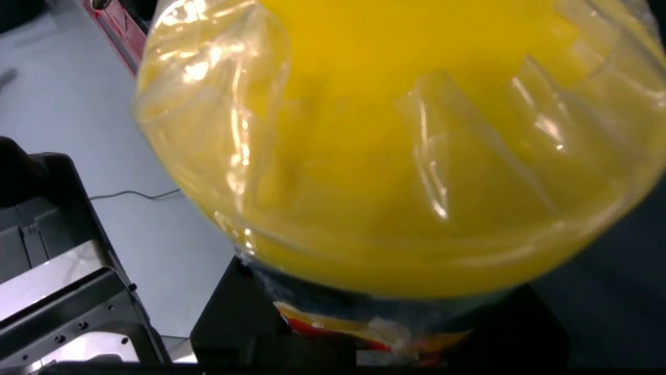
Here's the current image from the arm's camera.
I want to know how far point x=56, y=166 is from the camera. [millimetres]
527 millimetres
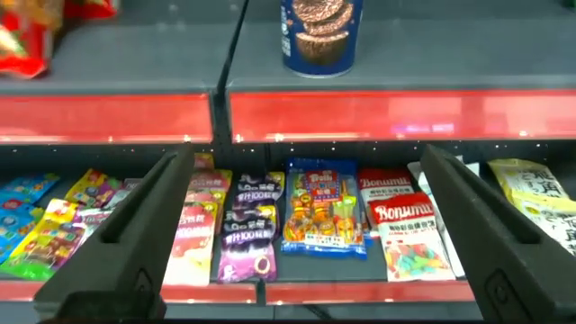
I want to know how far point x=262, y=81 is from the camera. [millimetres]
242 millimetres
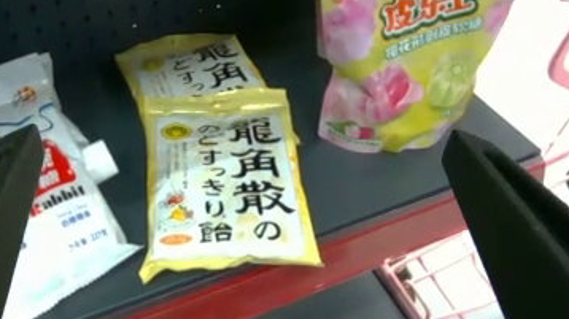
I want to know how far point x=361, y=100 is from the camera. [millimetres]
448 millimetres
